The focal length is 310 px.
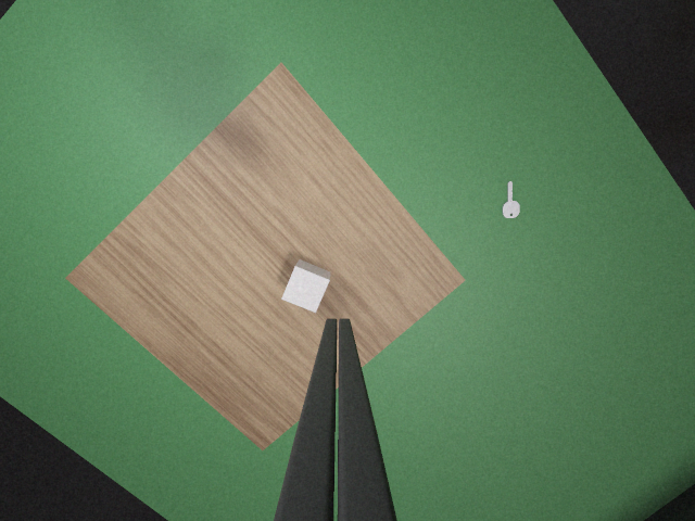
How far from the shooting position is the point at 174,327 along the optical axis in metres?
0.430

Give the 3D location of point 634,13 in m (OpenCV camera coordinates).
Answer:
(0.976, -0.839, 1.041)

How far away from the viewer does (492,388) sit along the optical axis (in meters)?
0.469

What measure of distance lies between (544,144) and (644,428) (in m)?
0.484

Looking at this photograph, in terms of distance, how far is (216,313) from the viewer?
429 millimetres

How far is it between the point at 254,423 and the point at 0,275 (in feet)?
1.305

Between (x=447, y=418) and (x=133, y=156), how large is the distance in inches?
22.69

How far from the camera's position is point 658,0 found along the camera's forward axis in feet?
3.400

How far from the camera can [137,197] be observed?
396mm

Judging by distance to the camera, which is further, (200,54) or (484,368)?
(484,368)

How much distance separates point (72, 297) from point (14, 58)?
0.296 m

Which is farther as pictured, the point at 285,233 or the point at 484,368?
the point at 484,368

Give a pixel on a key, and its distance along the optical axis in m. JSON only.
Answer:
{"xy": [510, 204], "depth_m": 0.415}

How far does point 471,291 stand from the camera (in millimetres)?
439

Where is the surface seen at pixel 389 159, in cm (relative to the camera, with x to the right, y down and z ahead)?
(5.5, -13.3, 40.0)

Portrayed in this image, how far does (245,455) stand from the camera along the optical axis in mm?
473

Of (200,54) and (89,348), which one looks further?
(89,348)

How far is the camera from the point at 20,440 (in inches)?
48.88

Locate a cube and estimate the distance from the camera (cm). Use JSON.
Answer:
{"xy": [306, 286], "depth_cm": 37.9}
